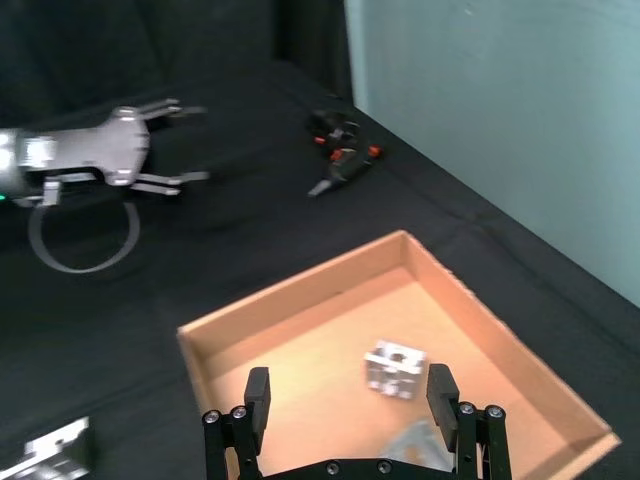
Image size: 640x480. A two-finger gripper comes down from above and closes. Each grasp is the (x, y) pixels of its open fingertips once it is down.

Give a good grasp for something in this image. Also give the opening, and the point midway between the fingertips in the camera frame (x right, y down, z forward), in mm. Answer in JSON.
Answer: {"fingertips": [[346, 371], [436, 398]], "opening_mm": 64, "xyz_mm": [50, 100, 275]}

